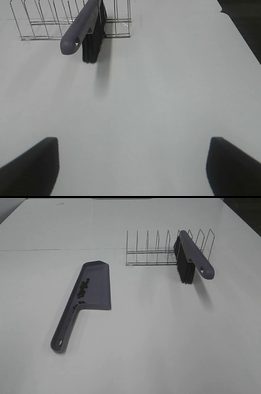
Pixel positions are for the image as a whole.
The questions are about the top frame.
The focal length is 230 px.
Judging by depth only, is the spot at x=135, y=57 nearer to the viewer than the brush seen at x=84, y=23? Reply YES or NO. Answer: NO
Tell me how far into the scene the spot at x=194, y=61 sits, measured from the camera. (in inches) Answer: 21.8 inches
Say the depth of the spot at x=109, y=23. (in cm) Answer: 68.6 centimeters
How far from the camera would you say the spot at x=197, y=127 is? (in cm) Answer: 42.8 centimeters
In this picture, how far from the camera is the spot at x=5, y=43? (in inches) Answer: 25.0 inches
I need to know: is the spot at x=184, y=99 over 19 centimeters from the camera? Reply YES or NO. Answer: YES
